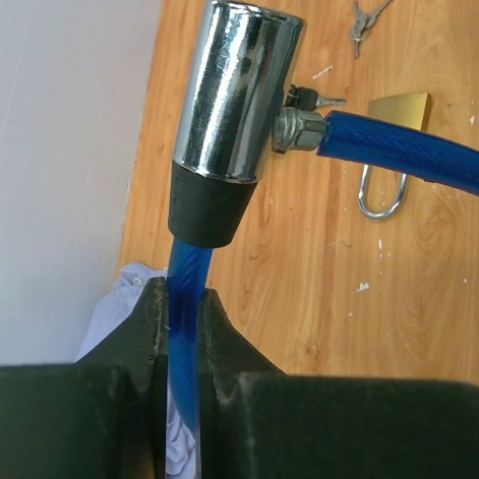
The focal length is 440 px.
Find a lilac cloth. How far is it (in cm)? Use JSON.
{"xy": [115, 305], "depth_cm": 67.6}
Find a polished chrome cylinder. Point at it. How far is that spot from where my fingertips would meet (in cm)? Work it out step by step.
Where the fingertips would meet: at (185, 294), depth ≈ 14.9 cm
Polished chrome cylinder: at (250, 36), depth ≈ 9.4 cm
Ahead = object depth - fingertip depth = 9.4 - 14.9 = -5.5 cm
Right of the fingertips ≈ 1.4 cm
Down from the fingertips ≈ -6.2 cm
Distance = √(ahead² + right² + down²) = √((-5.5)² + 1.4² + (-6.2)²) = 8.4 cm
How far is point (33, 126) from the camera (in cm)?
71.0
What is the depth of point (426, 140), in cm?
12.1
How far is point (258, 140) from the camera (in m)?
0.106
